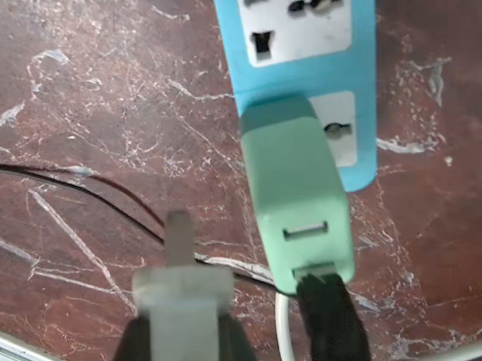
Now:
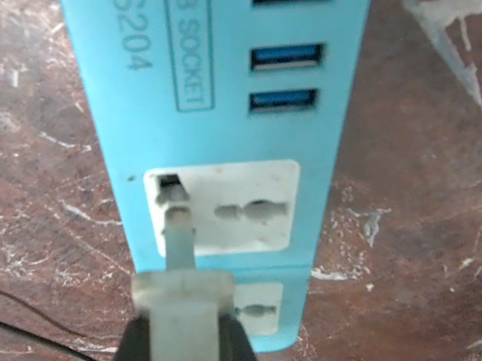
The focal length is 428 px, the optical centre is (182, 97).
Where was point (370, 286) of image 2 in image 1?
[449, 160]
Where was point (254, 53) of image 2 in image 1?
out of view
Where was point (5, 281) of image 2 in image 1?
[124, 174]
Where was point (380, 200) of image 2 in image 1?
[438, 48]
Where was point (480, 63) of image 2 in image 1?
out of view
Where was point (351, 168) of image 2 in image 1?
[404, 13]
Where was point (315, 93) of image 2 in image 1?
out of view
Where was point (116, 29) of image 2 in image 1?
out of view
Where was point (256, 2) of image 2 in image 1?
out of view
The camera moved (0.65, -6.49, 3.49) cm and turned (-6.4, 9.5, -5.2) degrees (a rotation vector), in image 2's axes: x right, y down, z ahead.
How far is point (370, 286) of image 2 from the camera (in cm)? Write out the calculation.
In image 1: (449, 160)
Lens distortion: small, but non-square pixels can throw off triangulation
Estimated depth ≈ 19.1 cm
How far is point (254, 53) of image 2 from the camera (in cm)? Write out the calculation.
In image 1: out of view, so can't triangulate
Estimated depth ≈ 7.6 cm
